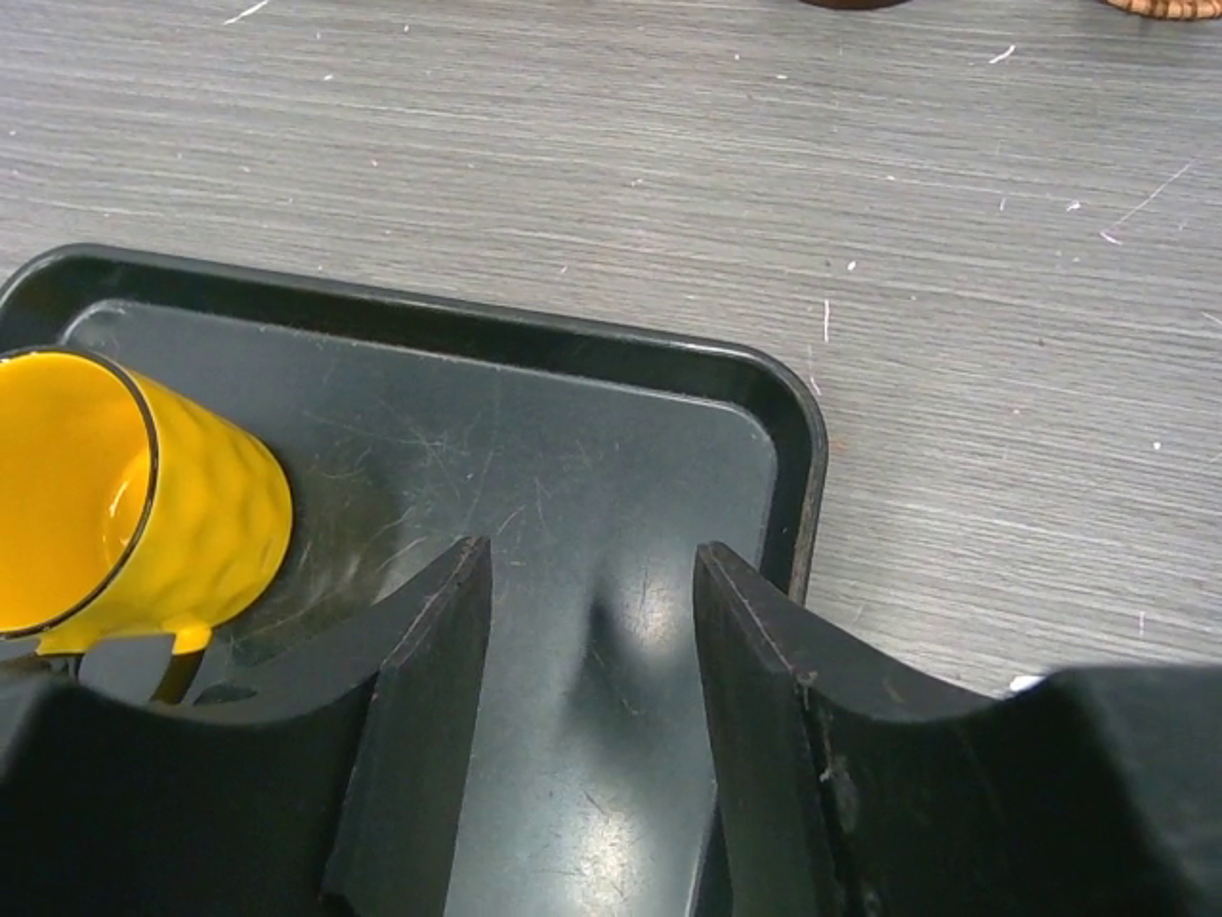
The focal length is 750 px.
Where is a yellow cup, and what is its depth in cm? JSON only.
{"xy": [146, 511], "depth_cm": 21.1}
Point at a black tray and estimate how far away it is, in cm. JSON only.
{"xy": [426, 421], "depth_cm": 29.6}
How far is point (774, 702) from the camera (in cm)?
8.1
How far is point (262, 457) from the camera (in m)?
0.278
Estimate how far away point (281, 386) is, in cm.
30.8
